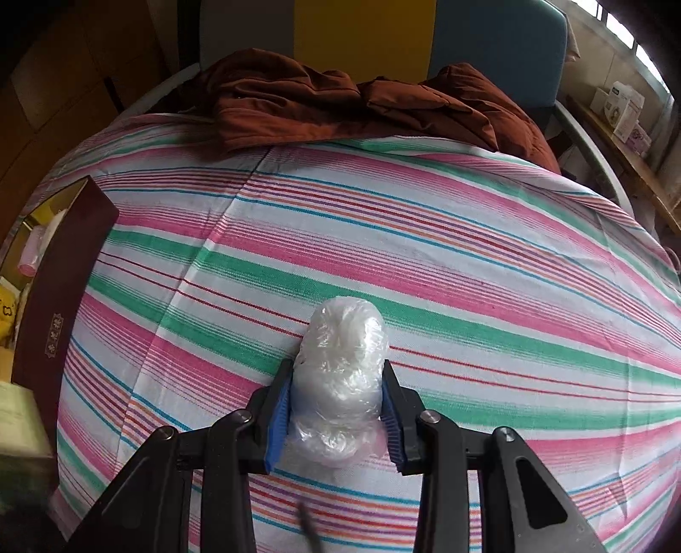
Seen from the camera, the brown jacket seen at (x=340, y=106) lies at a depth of 0.185m.
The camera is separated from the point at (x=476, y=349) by 0.129m.
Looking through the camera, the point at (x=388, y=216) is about 0.165m away.
